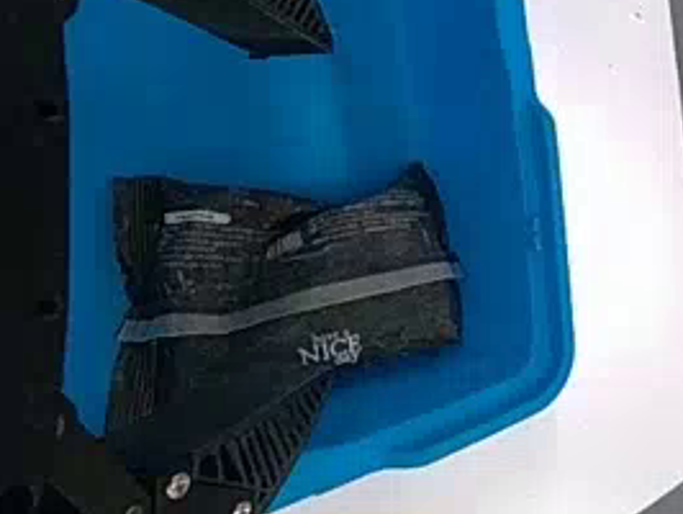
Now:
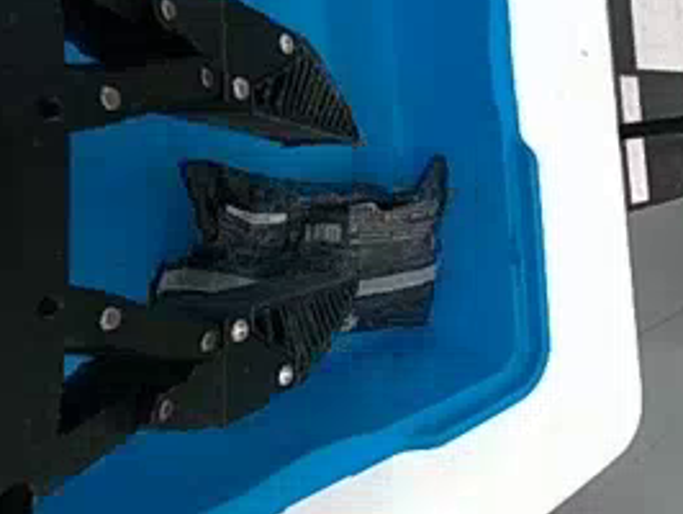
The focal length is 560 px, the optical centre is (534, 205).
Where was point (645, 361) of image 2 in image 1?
out of view
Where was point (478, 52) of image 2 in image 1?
out of view
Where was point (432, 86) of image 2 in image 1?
[438, 44]
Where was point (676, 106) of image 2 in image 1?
out of view
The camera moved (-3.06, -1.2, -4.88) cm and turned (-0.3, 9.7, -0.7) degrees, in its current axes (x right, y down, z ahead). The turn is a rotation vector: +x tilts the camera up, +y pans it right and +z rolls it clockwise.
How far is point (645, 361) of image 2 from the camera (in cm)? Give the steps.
Match in image 1: out of view, so can't triangulate
Estimated depth ≈ 184.5 cm
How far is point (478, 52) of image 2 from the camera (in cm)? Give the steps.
Match in image 1: out of view, so can't triangulate
Estimated depth ≈ 26.7 cm
